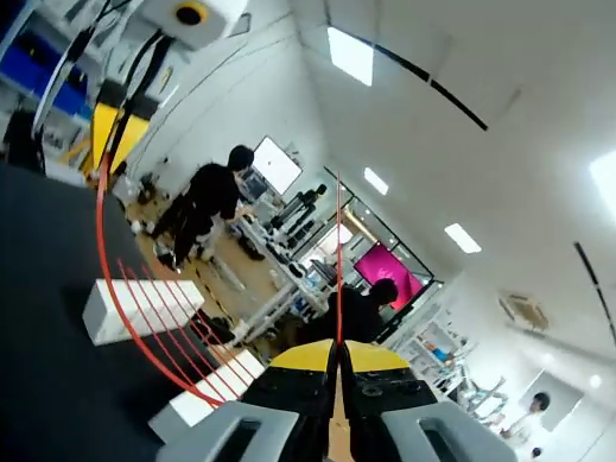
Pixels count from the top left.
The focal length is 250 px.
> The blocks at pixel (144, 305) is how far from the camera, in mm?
about 364 mm
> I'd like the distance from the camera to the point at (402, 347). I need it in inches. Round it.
about 155 in
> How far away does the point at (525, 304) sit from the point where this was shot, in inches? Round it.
about 102 in
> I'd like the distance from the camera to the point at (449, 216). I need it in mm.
about 3197 mm
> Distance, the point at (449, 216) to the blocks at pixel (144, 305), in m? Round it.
about 3.68 m
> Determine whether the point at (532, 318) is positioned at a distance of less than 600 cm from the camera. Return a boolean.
true
